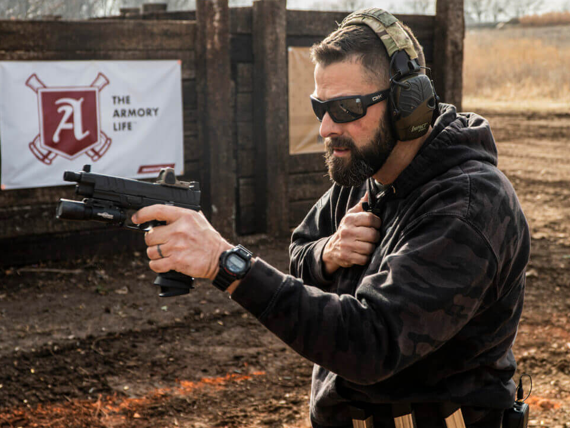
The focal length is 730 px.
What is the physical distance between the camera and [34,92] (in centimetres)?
684

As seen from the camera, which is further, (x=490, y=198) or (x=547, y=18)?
(x=547, y=18)

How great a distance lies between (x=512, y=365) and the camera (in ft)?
7.76

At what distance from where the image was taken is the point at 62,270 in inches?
282

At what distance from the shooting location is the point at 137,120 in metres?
7.50

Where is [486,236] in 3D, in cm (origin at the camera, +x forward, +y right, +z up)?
(202, 55, -6)

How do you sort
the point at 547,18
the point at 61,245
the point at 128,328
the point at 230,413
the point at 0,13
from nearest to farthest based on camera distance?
the point at 230,413
the point at 128,328
the point at 61,245
the point at 0,13
the point at 547,18

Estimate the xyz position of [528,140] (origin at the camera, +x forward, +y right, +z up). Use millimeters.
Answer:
(18034, 5997, 1813)

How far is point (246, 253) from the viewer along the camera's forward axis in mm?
2059

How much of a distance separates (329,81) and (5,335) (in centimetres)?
435

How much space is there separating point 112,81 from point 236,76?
4.87ft

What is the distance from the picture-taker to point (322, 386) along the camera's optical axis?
7.91ft

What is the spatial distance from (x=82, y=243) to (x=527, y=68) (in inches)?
1318

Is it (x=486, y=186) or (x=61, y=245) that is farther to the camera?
(x=61, y=245)

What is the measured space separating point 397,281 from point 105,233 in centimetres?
599

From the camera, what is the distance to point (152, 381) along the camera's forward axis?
5105 millimetres

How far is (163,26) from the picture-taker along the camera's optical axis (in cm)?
754

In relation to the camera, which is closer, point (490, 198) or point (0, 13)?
point (490, 198)

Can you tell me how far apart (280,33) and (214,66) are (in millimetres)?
925

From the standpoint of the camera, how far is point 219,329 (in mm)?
6112

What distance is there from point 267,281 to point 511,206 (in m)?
0.74

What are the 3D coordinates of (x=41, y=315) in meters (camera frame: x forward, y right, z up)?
(6.18, -2.04, -0.85)

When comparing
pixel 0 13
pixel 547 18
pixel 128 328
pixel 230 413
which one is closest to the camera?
pixel 230 413
